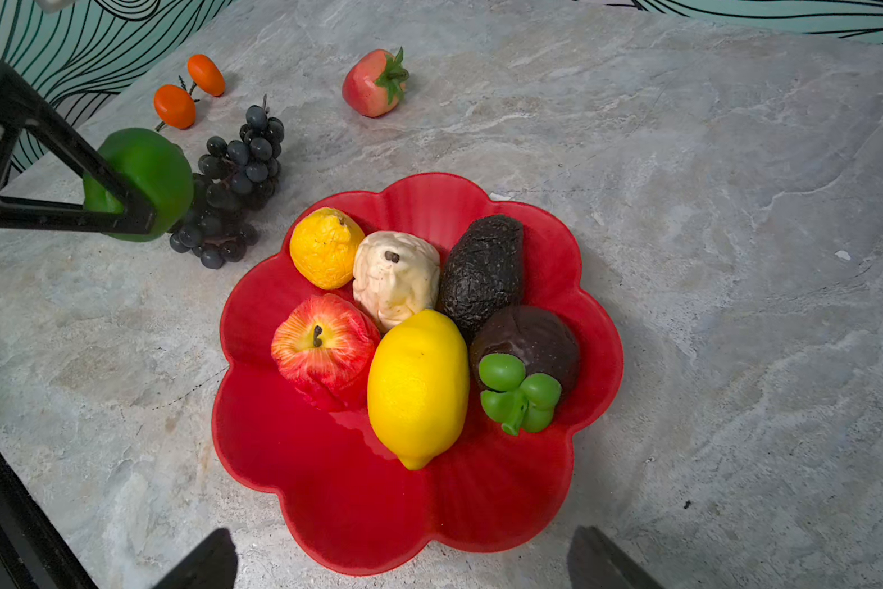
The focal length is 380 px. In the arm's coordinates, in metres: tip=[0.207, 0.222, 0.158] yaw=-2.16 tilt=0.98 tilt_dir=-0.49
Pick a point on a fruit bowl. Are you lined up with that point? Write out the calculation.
Fruit bowl: pixel (365, 511)
Where the gripper would land, going straight down: (433, 557)
Gap right in the image: about -0.037 m
Gap up in the image: about 0.021 m
Image right, in the arm's axes = (cos(yaw), sin(yaw)) = (cos(-2.16), sin(-2.16)) = (-0.556, -0.831)
Image up, in the arm's axes = (-sin(yaw), cos(yaw)) = (0.831, -0.556)
Move = gap right * image right + gap up * image up = -0.037 * (-0.556, -0.831) + 0.021 * (0.831, -0.556) = (0.038, 0.019) m
Goal = tip + move = (0.207, 0.222) + (0.038, 0.019) = (0.245, 0.241) m
Distance to move = sqrt(0.038^2 + 0.019^2) = 0.042 m
Lined up (within 0.02 m)? 0.042 >= 0.02, so no
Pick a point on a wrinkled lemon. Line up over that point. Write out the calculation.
Wrinkled lemon: pixel (327, 235)
Where the gripper would land, going straight down: (433, 557)
Gap right in the image: about -0.063 m
Gap up in the image: about 0.182 m
Image right, in the arm's axes = (cos(yaw), sin(yaw)) = (cos(-2.16), sin(-2.16)) = (-0.556, -0.831)
Image up, in the arm's axes = (-sin(yaw), cos(yaw)) = (0.831, -0.556)
Move = gap right * image right + gap up * image up = -0.063 * (-0.556, -0.831) + 0.182 * (0.831, -0.556) = (0.186, -0.049) m
Goal = tip + move = (0.207, 0.222) + (0.186, -0.049) = (0.393, 0.173) m
Distance to move = sqrt(0.186^2 + (-0.049)^2) = 0.192 m
Lined up before moving (within 0.02 m)? 0.192 >= 0.02, so no
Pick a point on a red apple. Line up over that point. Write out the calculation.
Red apple: pixel (327, 338)
Where the gripper would land, going straight down: (433, 557)
Gap right in the image: about -0.056 m
Gap up in the image: about 0.107 m
Image right, in the arm's axes = (cos(yaw), sin(yaw)) = (cos(-2.16), sin(-2.16)) = (-0.556, -0.831)
Image up, in the arm's axes = (-sin(yaw), cos(yaw)) = (0.831, -0.556)
Move = gap right * image right + gap up * image up = -0.056 * (-0.556, -0.831) + 0.107 * (0.831, -0.556) = (0.120, -0.013) m
Goal = tip + move = (0.207, 0.222) + (0.120, -0.013) = (0.327, 0.209) m
Distance to move = sqrt(0.120^2 + (-0.013)^2) = 0.121 m
Lined up before moving (within 0.02 m)? 0.121 >= 0.02, so no
